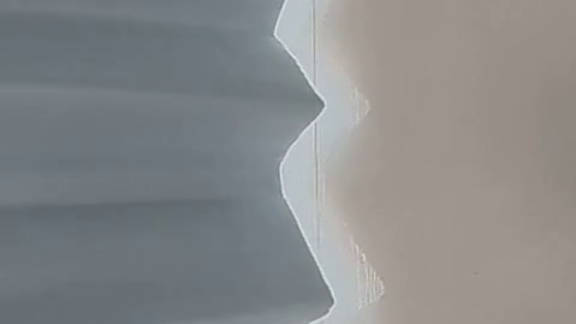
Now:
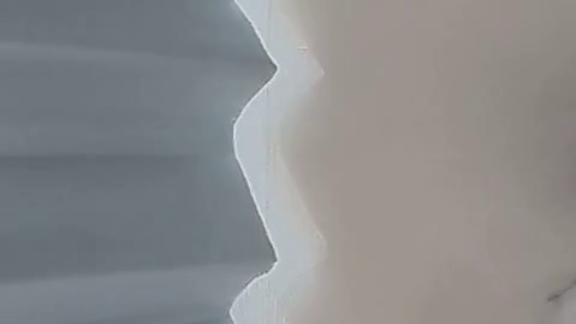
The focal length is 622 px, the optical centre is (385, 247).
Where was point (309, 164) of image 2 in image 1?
[362, 204]
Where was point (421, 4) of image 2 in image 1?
[479, 34]
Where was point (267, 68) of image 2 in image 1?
[313, 104]
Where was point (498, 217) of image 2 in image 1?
[573, 255]
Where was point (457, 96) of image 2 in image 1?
[523, 131]
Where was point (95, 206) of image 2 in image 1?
[143, 259]
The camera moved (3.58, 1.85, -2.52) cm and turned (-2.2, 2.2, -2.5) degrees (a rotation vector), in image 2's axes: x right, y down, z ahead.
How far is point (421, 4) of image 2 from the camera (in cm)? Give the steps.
Same point in image 1: (479, 34)
Lens distortion: too large to triangulate
Estimated depth ~ 51.9 cm
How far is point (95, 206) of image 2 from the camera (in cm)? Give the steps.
Same point in image 1: (143, 259)
Lens distortion: too large to triangulate
Estimated depth ~ 56.5 cm
